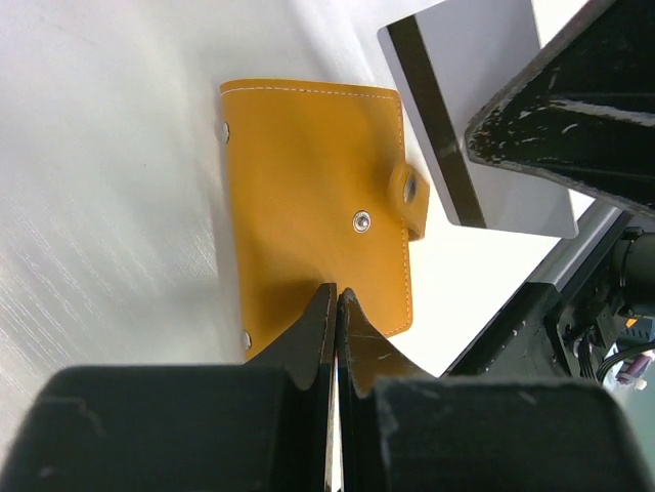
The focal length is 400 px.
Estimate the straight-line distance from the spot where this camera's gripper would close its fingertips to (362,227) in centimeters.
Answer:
3.0

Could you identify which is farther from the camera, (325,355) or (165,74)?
(165,74)

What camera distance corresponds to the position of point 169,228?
0.134m

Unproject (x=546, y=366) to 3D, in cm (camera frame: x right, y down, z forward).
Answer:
(14.3, 8.0, 26.6)

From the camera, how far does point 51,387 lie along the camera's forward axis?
0.111 feet

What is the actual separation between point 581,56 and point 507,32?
0.025m

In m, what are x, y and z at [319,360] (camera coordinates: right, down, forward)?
(-0.003, 0.023, 0.081)

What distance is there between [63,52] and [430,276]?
172 millimetres

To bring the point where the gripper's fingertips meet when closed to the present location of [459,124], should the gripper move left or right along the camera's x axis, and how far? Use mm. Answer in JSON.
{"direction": "right", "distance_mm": 43}

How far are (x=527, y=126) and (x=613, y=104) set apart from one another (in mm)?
23

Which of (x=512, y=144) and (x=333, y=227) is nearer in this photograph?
(x=512, y=144)

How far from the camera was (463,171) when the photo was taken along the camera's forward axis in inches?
5.90

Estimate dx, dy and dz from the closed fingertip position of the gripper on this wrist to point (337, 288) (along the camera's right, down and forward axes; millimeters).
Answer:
(1, -3, 3)

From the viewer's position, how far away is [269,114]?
0.132 m

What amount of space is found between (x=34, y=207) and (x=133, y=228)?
0.087 feet

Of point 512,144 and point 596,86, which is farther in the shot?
point 512,144

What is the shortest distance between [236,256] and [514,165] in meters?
0.097

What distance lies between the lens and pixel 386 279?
167 millimetres

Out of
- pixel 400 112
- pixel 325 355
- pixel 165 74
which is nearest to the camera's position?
pixel 325 355

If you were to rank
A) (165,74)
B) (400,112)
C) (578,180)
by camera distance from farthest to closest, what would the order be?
1. (400,112)
2. (165,74)
3. (578,180)

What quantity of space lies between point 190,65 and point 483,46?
0.308 ft

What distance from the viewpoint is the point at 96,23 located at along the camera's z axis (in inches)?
4.66

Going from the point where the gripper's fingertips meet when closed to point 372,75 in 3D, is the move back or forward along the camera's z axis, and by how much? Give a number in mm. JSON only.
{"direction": "forward", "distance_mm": 25}

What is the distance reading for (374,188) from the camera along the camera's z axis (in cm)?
15.8

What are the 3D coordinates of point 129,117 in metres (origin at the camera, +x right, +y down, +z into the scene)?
(-0.064, -0.041, 0.125)

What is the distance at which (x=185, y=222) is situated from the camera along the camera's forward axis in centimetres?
13.7

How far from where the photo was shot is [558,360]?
27.0 centimetres
